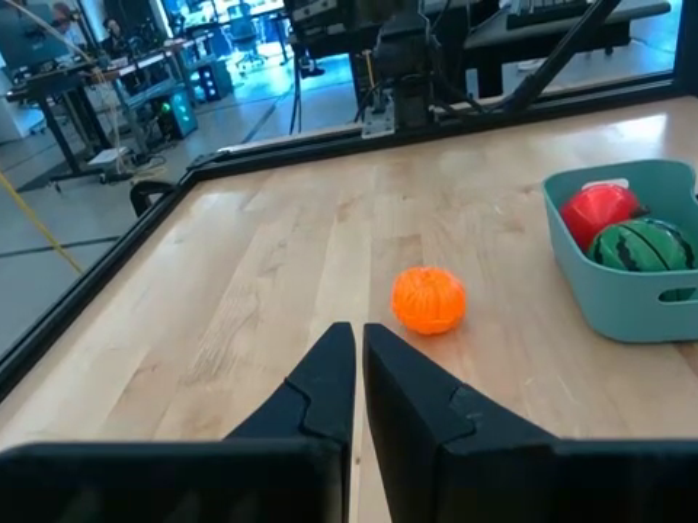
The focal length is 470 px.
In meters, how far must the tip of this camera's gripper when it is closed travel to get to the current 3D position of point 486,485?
0.063

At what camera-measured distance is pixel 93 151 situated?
13.603 ft

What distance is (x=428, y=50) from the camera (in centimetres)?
65.3

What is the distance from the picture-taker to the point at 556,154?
581 millimetres

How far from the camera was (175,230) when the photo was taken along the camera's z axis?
2.030 feet

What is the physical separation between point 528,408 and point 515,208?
0.846 feet

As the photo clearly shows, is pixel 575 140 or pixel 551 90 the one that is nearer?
pixel 575 140

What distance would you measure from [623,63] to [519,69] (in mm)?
217

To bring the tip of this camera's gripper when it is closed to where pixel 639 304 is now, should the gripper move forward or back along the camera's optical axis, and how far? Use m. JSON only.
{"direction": "forward", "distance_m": 0.164}

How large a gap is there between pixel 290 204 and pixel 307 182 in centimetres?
7.1

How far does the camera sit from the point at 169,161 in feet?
12.044

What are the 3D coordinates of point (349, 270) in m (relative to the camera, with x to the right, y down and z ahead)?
(0.000, 0.009, 0.447)

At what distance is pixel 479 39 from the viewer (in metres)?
1.006

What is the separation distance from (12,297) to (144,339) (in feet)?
8.913

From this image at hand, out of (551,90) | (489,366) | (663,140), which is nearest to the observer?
(489,366)

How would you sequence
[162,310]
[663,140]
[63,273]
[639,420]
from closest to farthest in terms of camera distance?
[639,420], [162,310], [663,140], [63,273]

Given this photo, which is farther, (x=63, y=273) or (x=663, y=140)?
(x=63, y=273)

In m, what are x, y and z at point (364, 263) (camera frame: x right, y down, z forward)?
(0.014, 0.002, 0.452)

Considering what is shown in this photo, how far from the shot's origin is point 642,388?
278 millimetres

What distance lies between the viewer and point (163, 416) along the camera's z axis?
0.326 m

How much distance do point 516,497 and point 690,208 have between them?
0.383 metres

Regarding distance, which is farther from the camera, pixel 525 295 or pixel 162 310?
pixel 162 310

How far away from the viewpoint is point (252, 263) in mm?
495

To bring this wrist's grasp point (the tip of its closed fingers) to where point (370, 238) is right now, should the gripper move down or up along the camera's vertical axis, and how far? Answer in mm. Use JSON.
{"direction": "up", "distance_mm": 44}

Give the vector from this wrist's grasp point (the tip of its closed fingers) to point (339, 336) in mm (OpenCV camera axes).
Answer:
(-5, -5, -12)

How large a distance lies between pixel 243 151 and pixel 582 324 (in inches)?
24.89

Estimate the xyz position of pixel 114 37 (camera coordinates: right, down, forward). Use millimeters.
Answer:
(-1970, -1885, 3809)
